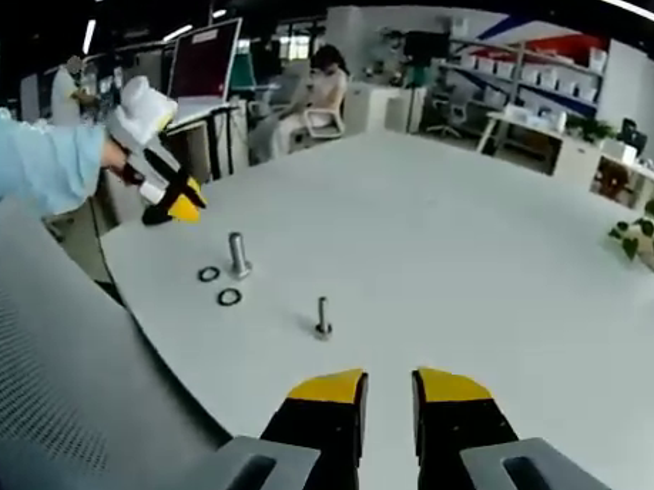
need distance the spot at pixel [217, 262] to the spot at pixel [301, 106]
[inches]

about 88.5 in

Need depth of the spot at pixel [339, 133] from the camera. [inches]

about 95.9 in

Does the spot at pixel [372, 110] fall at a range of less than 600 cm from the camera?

yes

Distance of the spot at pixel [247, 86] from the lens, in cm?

about 180.5 cm

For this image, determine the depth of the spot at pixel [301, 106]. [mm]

about 2362 mm

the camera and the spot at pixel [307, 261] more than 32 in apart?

no

